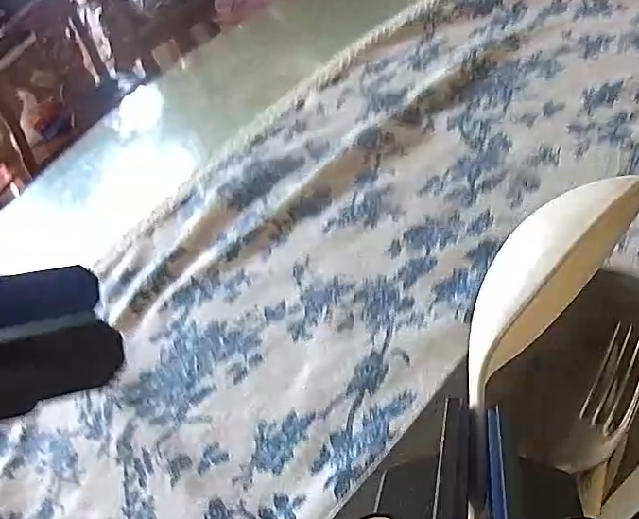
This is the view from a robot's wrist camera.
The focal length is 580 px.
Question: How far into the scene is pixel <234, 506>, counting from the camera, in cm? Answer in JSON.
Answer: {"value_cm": 25.7}

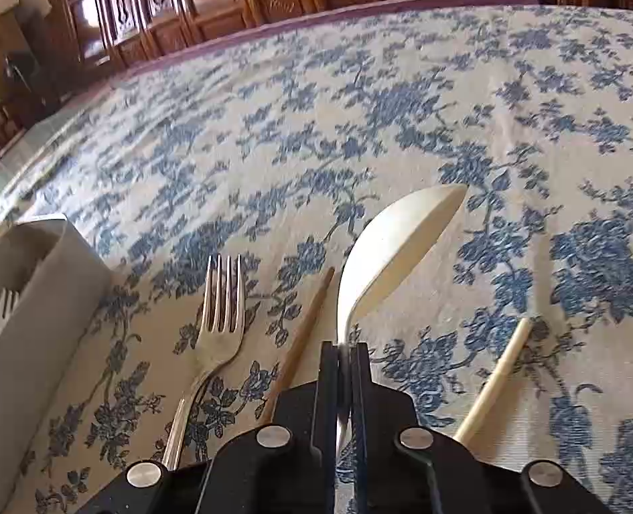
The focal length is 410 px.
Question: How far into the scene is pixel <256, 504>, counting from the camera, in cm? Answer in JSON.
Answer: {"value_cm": 6.2}

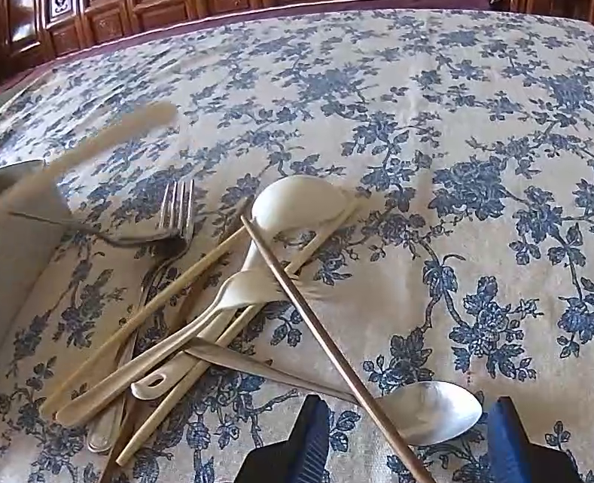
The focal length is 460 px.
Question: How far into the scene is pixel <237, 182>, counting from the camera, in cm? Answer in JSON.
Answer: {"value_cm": 32.6}

